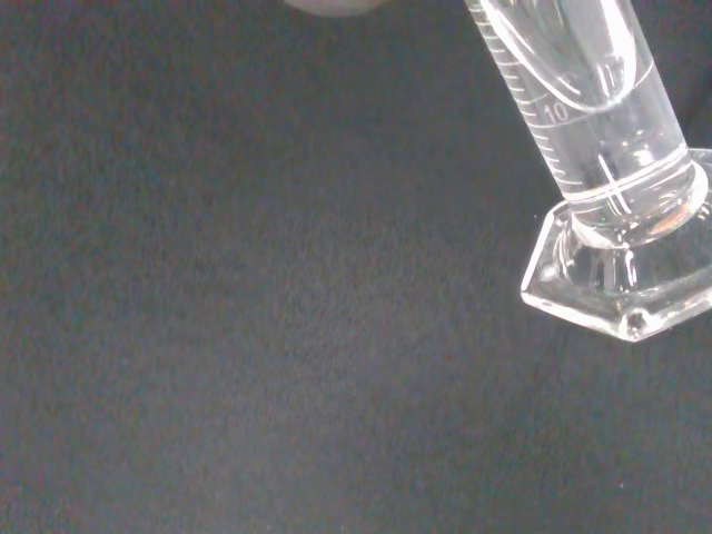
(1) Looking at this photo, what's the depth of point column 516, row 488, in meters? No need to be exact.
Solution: 0.31 m.
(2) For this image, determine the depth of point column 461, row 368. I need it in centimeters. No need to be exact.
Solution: 30 cm.
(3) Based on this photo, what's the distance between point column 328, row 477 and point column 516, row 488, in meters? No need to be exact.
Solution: 0.09 m.
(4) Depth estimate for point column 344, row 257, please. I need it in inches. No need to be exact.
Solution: 11 in.
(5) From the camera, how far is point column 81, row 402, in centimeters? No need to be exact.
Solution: 30 cm.
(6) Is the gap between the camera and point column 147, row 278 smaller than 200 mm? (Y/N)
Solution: N.
